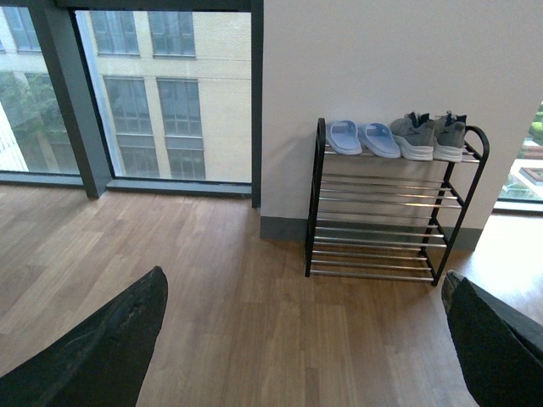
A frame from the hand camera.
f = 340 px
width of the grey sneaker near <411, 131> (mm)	115
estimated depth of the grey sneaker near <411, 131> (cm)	99.9
